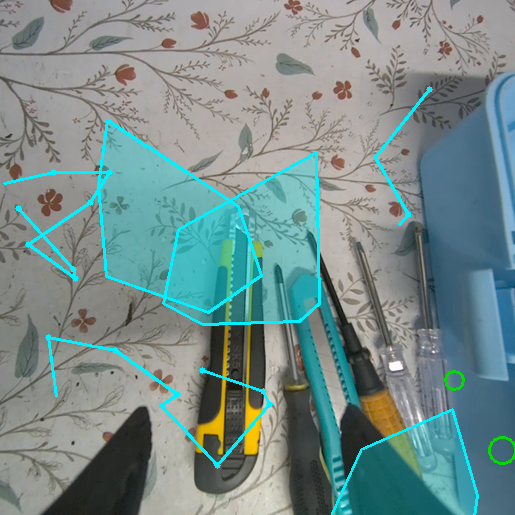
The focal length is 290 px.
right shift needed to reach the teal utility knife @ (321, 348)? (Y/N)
Y
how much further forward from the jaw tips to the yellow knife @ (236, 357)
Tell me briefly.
Approximately 0.073 metres.
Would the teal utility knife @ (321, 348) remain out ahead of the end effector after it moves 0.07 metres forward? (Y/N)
Y
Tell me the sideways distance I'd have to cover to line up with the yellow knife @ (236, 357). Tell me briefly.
Estimate: 0.004 metres left.
